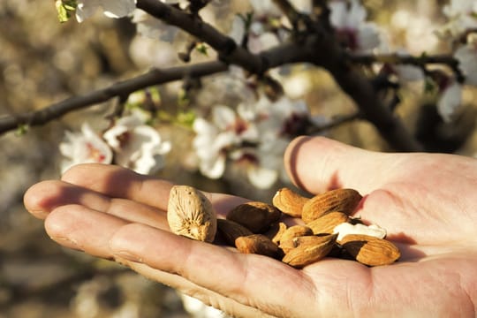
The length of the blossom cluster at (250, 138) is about six centimetres.
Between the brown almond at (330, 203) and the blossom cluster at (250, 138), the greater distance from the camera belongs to the blossom cluster.
